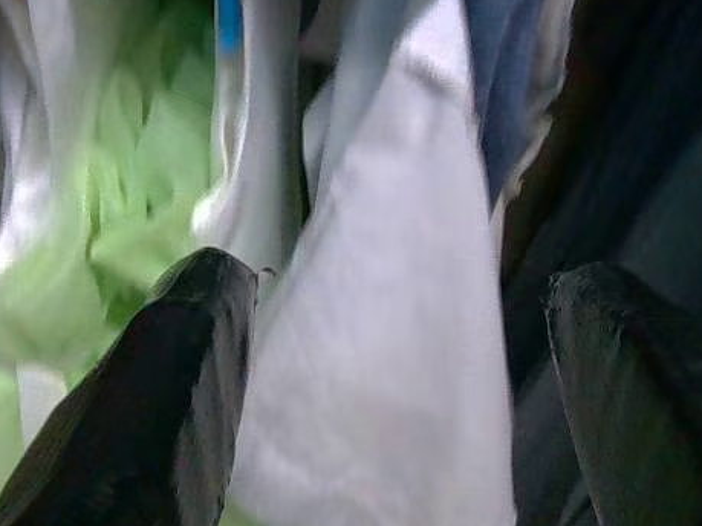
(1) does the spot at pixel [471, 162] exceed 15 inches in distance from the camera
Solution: nope
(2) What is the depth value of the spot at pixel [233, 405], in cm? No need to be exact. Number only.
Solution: 9
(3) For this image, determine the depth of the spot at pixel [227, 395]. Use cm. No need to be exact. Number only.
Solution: 8
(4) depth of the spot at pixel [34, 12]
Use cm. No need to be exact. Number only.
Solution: 21
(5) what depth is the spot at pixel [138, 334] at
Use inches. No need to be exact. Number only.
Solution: 3
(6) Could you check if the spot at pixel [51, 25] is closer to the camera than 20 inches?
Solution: yep
